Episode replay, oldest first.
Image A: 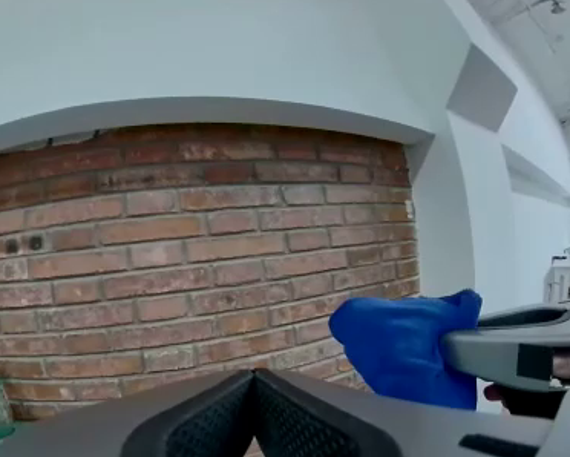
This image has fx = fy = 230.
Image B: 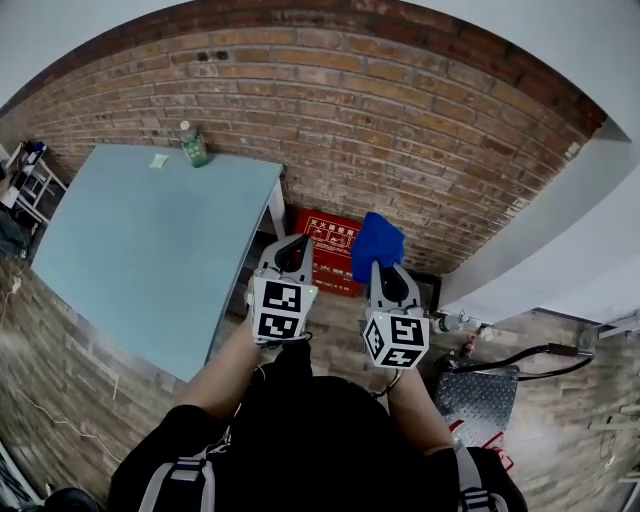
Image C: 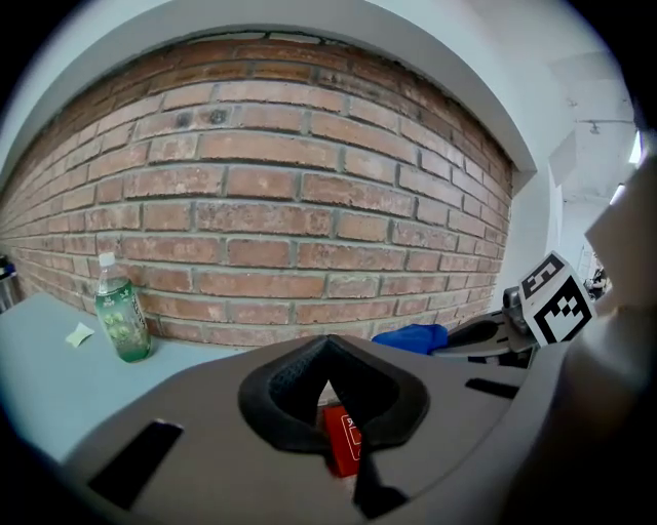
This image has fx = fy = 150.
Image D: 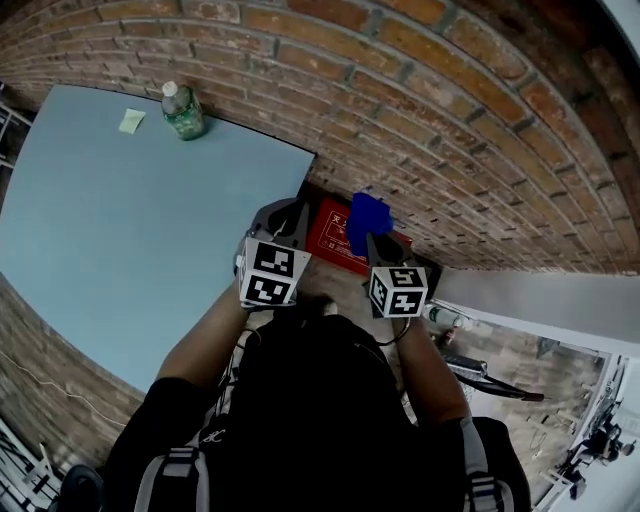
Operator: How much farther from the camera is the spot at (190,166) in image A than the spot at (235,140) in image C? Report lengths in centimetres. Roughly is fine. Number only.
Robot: 31
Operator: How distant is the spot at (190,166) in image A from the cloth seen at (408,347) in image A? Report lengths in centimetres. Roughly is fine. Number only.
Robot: 53
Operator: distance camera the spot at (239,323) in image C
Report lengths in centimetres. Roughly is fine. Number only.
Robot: 27
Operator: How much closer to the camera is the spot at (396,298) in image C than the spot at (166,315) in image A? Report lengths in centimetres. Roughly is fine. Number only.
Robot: 9
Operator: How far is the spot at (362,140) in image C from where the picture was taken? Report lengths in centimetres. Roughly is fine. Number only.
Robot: 24
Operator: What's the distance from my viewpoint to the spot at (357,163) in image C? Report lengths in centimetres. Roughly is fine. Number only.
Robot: 25
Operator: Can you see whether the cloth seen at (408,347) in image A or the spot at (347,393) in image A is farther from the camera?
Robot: cloth seen at (408,347) in image A
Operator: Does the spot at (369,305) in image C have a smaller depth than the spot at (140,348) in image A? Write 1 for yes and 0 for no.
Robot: 1
